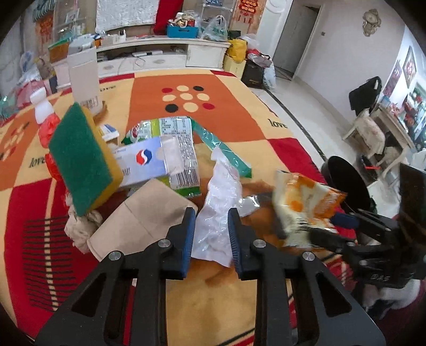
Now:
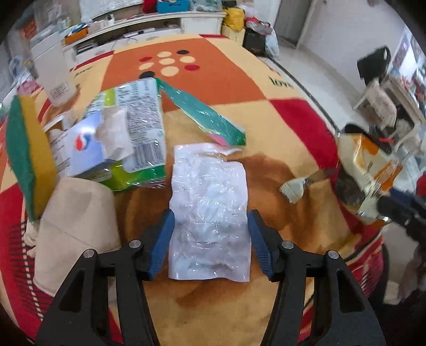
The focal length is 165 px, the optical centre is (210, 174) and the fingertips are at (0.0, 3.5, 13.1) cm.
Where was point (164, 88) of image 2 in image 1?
[195, 127]
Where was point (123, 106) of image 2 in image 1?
[172, 137]
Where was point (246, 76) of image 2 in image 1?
[250, 118]
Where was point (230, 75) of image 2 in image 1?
[238, 116]
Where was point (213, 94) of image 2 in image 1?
[226, 132]
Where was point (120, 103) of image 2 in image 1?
[164, 134]
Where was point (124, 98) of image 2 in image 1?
[166, 131]
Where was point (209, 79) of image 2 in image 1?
[222, 119]
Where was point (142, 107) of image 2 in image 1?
[180, 140]
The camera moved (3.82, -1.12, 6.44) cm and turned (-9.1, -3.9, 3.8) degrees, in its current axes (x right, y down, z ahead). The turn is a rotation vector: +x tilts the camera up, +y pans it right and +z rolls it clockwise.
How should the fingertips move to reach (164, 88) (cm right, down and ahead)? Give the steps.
Same point in image 1: (195, 127)
Lens distortion: too large to triangulate
Depth by eye ~ 16.1 cm
Right of the camera ~ -5.1 cm
Down from the camera ~ -9.6 cm
From the fingertips = (right, down, depth) - fingertips = (-5.1, -9.6, 16.1) - (0.0, 3.5, 13.1) = (-5.1, -13.1, 3.0) cm
If I closed now, would that point be between the fingertips? no
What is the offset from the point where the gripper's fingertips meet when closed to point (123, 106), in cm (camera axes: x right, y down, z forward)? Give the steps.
Same point in image 1: (172, 137)
Lens distortion: too large to triangulate
Depth by eye ~ 13.6 cm
Right of the camera ~ -8.6 cm
Down from the camera ~ -6.7 cm
From the fingertips = (right, down, depth) - fingertips = (-8.6, -6.7, 13.6) - (0.0, 3.5, 13.1) = (-8.6, -10.2, 0.5) cm
If I closed now, would that point be between the fingertips? no
